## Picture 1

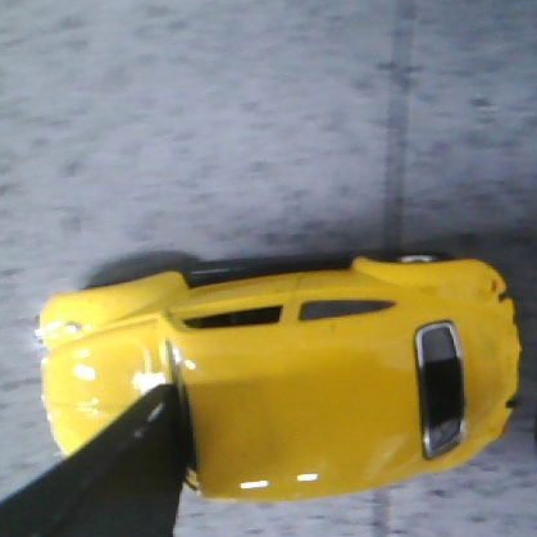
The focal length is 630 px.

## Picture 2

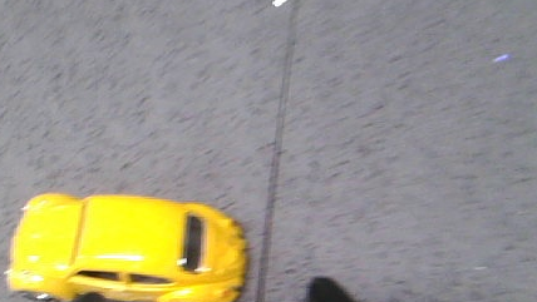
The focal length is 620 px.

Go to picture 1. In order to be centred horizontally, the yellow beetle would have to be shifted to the left.
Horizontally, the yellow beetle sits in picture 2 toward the left.
